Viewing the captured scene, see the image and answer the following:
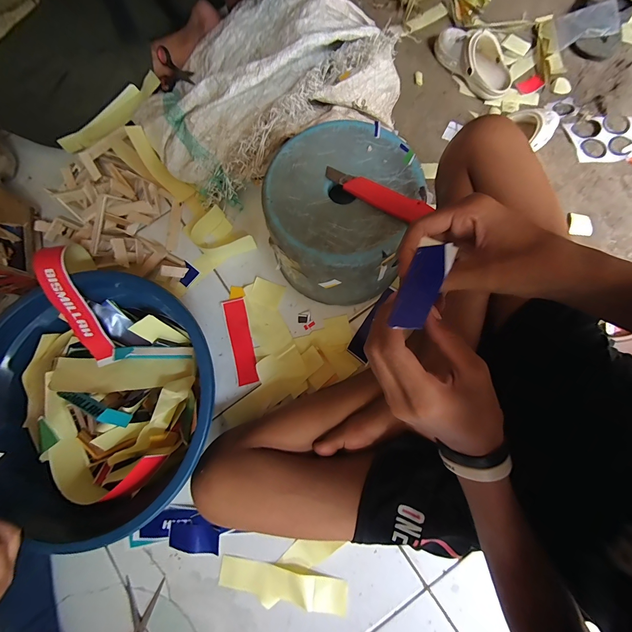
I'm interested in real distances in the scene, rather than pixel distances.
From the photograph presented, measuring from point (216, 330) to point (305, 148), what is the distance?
334 millimetres

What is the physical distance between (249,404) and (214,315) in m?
0.173

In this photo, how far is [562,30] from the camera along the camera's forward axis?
2.613 ft

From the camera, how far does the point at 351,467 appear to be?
0.417 meters

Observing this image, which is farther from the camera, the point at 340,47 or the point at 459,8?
the point at 459,8

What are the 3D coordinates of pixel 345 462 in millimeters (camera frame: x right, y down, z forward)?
(41, 206, 421)

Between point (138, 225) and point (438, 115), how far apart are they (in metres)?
0.755

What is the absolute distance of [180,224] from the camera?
604 millimetres

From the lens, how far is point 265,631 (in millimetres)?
454

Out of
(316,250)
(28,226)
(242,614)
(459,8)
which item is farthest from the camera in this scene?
(459,8)

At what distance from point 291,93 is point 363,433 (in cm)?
55.5

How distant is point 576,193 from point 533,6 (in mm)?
664

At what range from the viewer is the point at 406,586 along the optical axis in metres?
0.457

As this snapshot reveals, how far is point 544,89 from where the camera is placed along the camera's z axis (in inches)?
30.83

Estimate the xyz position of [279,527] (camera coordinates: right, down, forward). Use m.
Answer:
(-0.048, 0.275, 0.388)

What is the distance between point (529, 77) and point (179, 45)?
0.873m

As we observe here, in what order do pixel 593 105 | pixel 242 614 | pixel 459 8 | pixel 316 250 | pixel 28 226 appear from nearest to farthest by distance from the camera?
pixel 316 250 → pixel 242 614 → pixel 28 226 → pixel 593 105 → pixel 459 8

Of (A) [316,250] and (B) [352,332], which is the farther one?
(B) [352,332]

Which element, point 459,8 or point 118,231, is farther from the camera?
point 459,8

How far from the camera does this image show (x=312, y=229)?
1.337 feet

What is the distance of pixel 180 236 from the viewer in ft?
1.983

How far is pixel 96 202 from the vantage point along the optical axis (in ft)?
1.766

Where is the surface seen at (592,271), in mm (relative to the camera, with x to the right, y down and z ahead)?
(208, -33, 225)
